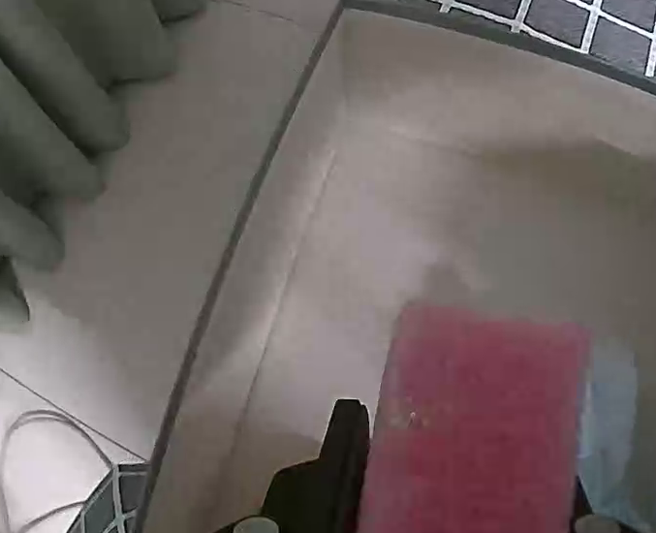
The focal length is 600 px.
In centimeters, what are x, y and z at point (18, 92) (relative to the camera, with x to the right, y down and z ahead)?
(-39.4, -21.2, 65.4)

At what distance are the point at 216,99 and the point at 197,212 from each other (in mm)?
197

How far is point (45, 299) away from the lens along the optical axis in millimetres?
870

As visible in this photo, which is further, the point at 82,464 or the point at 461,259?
the point at 82,464

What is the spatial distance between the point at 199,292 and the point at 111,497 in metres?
0.56

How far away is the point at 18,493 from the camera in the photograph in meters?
0.79

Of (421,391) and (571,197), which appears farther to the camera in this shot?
(571,197)

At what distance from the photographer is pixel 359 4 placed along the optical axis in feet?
0.69

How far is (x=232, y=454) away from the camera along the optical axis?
0.841ft

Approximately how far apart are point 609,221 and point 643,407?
9.5 centimetres

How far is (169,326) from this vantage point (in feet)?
2.79

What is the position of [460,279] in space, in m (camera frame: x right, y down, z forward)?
(0.062, 0.006, 0.273)

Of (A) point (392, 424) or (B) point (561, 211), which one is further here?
(B) point (561, 211)

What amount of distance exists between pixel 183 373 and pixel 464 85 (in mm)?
161

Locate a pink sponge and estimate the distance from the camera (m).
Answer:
(467, 500), 0.075 m

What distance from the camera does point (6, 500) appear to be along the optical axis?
0.79 meters

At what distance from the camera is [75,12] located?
726 millimetres

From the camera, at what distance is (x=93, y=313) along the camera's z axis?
2.825ft

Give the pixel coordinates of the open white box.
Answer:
(331, 151)
